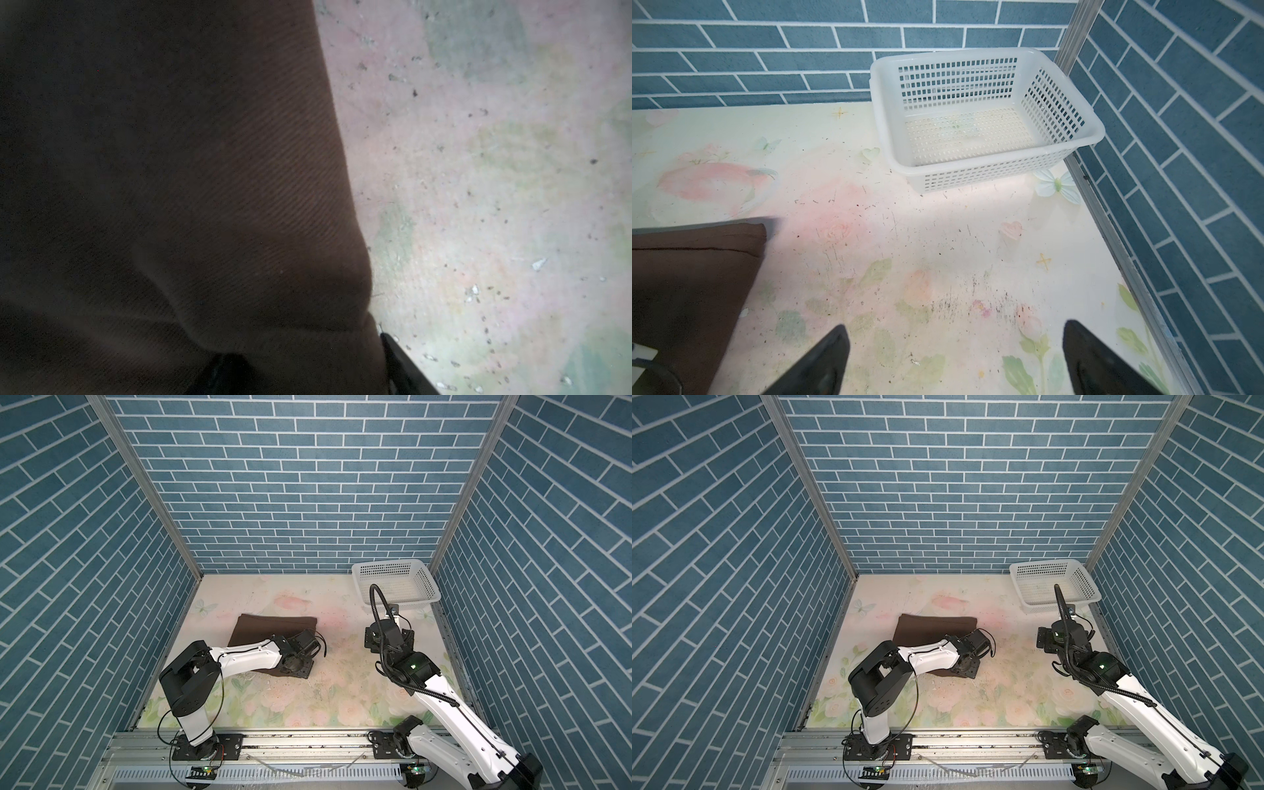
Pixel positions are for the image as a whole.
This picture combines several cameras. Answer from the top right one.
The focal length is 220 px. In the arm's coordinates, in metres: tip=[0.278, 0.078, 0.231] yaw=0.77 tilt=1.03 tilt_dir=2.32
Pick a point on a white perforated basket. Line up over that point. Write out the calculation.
White perforated basket: at (974, 167)
Where the gripper would land: (945, 349)
Offset right in the picture: about 0.037 m
Offset up in the picture: about 0.200 m
Picture right, in the arm's axes = (cos(yaw), sin(yaw)) = (cos(0.77), sin(0.77)) = (0.718, 0.696)
Picture up, in the arm's axes = (-sin(yaw), cos(yaw)) = (-0.696, 0.718)
Move = offset right * picture right + offset up * picture up = 0.037 * (0.718, 0.696) + 0.200 * (-0.696, 0.718) = (-0.113, 0.169) m
Target = tip + move = (0.278, 0.078) + (-0.113, 0.169) = (0.165, 0.247) m
Length of the move = sqrt((-0.113)^2 + 0.169^2) = 0.203 m
Lined up before the move (within 0.02 m)? 0.203 >= 0.02, so no
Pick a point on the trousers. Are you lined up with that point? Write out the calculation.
Trousers: at (689, 274)
Where the gripper would land: (945, 349)
Offset right in the picture: about -0.338 m
Offset up in the picture: about 0.082 m
Picture right, in the arm's axes = (cos(yaw), sin(yaw)) = (cos(0.77), sin(0.77)) = (0.718, 0.696)
Picture up, in the arm's axes = (-sin(yaw), cos(yaw)) = (-0.696, 0.718)
Move = offset right * picture right + offset up * picture up = -0.338 * (0.718, 0.696) + 0.082 * (-0.696, 0.718) = (-0.300, -0.176) m
Target = tip + move = (0.278, 0.078) + (-0.300, -0.176) = (-0.022, -0.098) m
Length of the move = sqrt((-0.300)^2 + (-0.176)^2) = 0.348 m
Lined up (within 0.02 m)? 0.348 >= 0.02, so no
